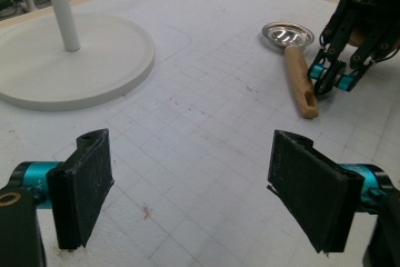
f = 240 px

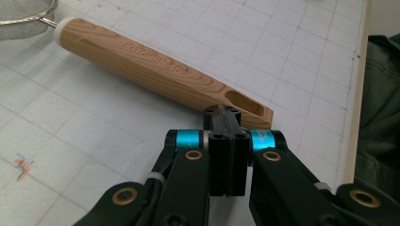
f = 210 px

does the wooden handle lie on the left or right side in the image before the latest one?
right
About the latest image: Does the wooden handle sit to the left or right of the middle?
left
